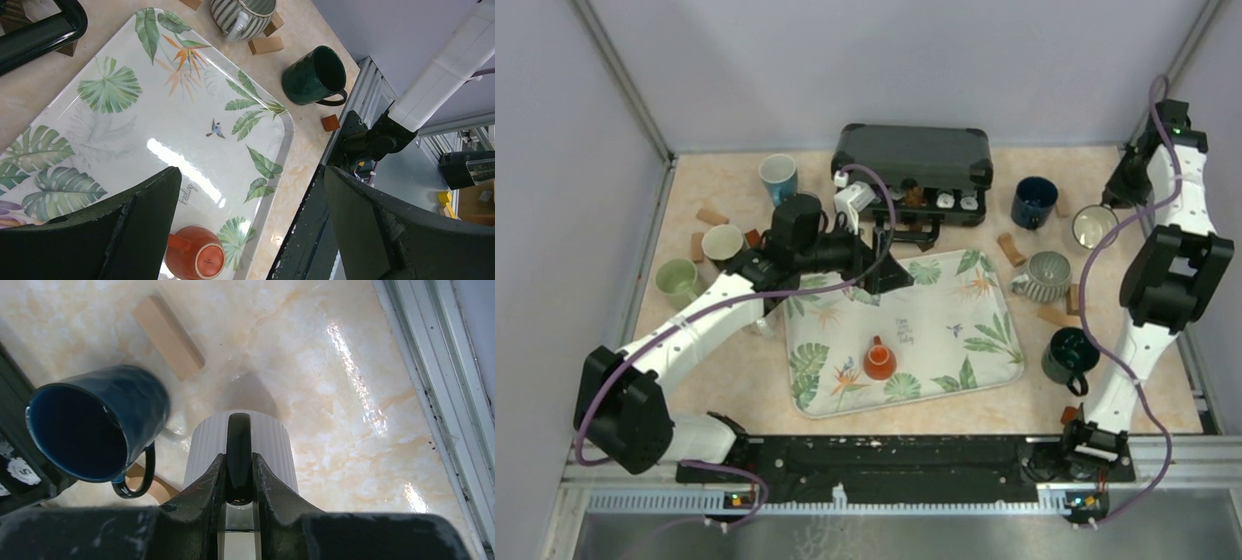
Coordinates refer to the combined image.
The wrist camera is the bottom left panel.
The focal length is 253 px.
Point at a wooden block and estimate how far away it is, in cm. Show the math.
Pixel: (169, 335)
Edge pixels: (143, 300), (194, 372)
Apparent span = √((194 - 143)² + (372 - 300)²) = 88 px
True span ≈ 7.5 cm
Distance = focal length · true span / apparent span = 253 · 7.5 / 88 = 21.6 cm
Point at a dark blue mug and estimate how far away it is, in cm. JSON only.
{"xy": [87, 425], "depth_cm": 24.8}
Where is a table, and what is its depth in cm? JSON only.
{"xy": [326, 397], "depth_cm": 23.9}
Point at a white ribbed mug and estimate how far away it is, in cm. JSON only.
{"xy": [274, 449], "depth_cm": 17.9}
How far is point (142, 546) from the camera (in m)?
0.03
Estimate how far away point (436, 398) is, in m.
0.23
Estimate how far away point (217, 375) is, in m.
0.25
